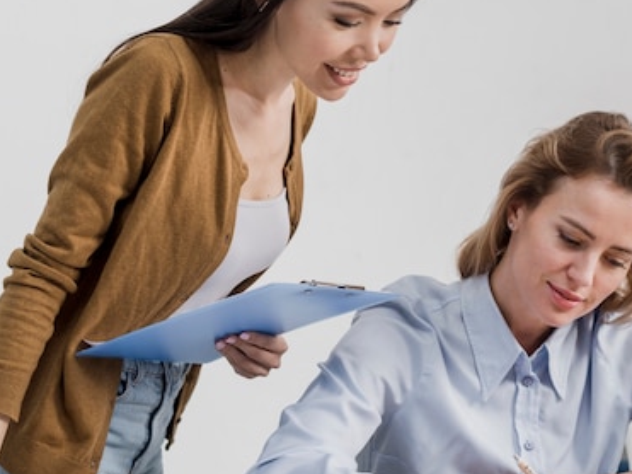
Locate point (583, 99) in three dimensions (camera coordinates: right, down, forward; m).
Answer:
(0.56, -0.28, 2.99)

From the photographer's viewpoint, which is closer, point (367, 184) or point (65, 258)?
point (65, 258)

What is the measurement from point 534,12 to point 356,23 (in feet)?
4.64

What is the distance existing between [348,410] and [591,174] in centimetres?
40

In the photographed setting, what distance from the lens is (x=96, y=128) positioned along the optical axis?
156 centimetres

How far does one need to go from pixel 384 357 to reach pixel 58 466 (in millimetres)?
378

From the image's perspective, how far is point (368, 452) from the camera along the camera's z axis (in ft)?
5.67

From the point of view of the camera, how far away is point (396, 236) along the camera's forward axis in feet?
9.43

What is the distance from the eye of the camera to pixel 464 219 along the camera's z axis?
2.92 m

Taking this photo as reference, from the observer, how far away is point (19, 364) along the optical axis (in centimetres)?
150

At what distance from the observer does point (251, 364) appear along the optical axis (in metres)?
1.66

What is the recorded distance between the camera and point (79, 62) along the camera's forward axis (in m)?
2.67

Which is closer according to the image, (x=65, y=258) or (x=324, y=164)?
(x=65, y=258)

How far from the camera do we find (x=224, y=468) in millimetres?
2785

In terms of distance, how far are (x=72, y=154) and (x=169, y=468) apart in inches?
51.4

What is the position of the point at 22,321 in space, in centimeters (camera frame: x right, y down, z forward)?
(-30, 9, 152)

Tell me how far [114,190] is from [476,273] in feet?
1.56

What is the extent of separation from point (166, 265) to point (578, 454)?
1.78 ft

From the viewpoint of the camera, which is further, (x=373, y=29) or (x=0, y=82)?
(x=0, y=82)

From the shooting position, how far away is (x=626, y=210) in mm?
1664

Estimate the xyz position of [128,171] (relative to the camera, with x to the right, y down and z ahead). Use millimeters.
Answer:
(-202, -71, 1577)
